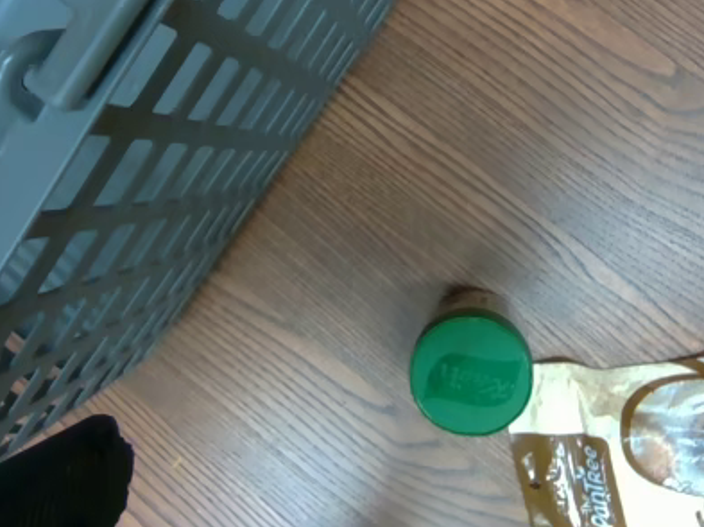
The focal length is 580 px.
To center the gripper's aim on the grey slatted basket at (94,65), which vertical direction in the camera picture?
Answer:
up
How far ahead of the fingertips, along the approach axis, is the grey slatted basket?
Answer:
7.0 cm
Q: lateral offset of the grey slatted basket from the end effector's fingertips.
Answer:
7.5 cm to the left
